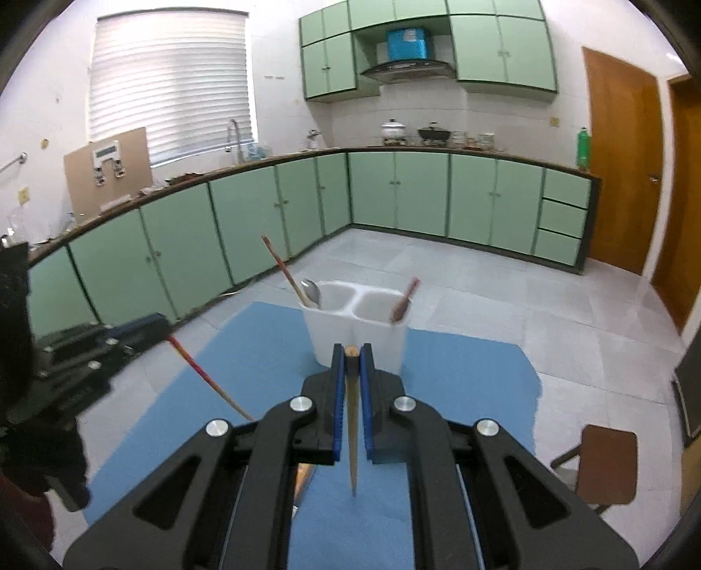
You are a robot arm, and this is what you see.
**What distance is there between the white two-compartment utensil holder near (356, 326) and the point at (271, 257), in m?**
1.58m

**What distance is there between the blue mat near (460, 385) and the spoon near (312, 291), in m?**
0.27m

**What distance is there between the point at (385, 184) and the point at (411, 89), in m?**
1.06m

